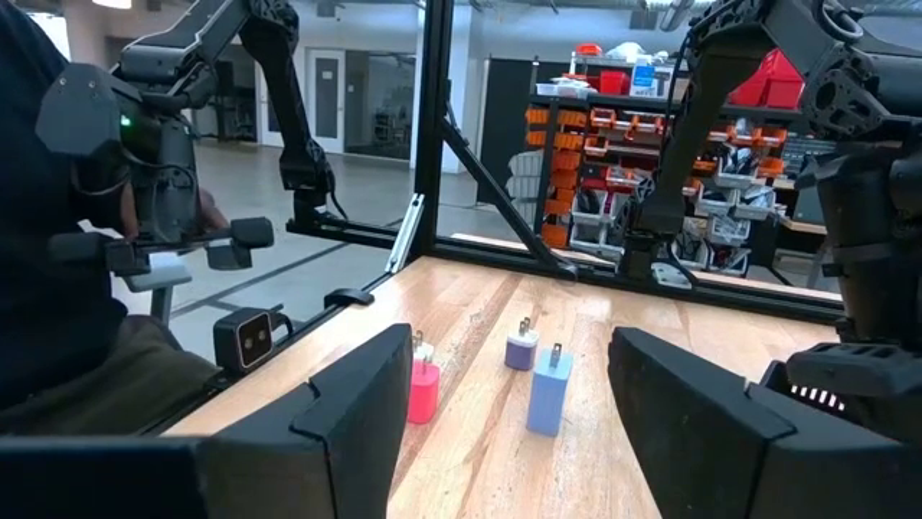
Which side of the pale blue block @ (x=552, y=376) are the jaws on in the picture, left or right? left
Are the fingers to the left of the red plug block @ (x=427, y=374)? no
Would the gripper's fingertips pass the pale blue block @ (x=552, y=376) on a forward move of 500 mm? yes
